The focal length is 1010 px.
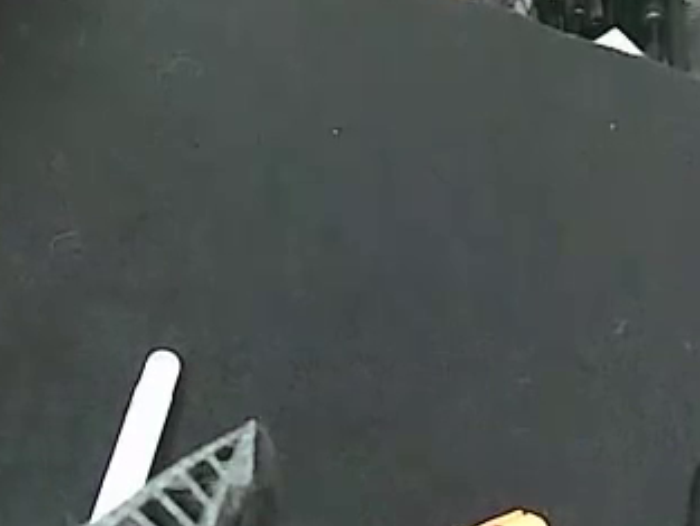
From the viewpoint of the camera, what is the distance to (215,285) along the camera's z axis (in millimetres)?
358

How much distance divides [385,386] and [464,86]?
15.1 cm

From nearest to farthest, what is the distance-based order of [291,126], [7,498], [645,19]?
1. [7,498]
2. [291,126]
3. [645,19]

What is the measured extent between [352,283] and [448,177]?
6.7 cm

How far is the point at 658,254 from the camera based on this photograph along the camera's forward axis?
1.348 ft

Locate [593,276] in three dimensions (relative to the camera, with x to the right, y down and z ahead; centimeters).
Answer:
(9.6, 0.5, 39.7)

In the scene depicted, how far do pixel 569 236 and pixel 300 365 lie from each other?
128mm

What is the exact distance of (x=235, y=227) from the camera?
37.2 cm

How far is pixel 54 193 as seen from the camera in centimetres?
36.2

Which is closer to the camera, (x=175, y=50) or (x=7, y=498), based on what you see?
(x=7, y=498)

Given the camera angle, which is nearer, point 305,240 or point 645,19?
point 305,240

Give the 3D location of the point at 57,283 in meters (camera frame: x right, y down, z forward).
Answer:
(-0.100, 0.007, 0.344)

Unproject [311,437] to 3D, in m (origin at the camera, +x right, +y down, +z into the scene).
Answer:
(-0.013, 0.058, 0.337)

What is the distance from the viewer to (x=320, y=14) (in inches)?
17.36

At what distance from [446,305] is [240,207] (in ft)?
0.279

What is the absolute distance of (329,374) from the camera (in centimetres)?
35.0

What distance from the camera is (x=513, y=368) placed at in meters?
0.368

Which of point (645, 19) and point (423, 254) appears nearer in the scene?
point (423, 254)

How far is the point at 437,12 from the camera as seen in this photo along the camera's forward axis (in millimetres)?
458

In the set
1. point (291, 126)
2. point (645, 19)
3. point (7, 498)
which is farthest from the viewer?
point (645, 19)

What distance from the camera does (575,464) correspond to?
35.4 centimetres

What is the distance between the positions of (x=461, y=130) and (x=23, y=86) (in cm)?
17.5

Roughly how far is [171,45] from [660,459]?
0.813 ft
